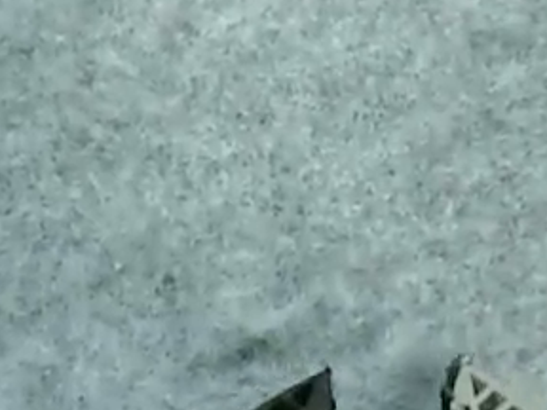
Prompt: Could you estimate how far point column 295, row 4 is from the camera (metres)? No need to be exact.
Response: 0.14m.

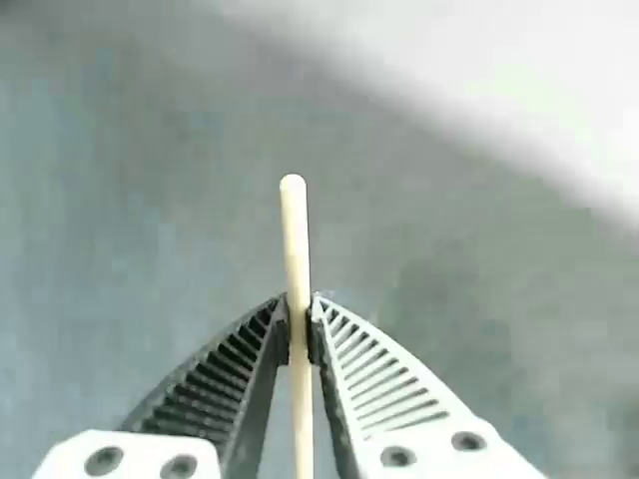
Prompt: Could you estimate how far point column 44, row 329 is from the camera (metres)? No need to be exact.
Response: 0.30m.

